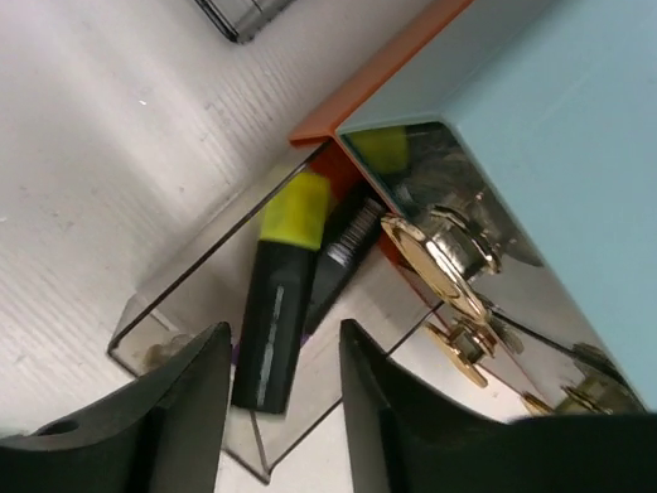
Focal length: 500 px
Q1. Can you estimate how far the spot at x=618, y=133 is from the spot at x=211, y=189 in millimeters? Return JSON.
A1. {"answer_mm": 166}

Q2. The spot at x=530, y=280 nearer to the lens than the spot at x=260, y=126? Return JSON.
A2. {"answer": true}

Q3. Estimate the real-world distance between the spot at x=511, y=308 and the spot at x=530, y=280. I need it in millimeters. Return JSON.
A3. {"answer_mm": 32}

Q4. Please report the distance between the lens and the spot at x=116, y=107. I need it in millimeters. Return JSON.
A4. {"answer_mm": 210}

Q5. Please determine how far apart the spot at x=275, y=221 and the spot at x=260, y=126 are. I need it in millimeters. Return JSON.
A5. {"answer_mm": 54}

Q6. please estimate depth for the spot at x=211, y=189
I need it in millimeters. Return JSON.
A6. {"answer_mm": 227}

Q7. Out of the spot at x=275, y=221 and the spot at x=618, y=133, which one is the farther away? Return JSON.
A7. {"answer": "spot at x=275, y=221"}

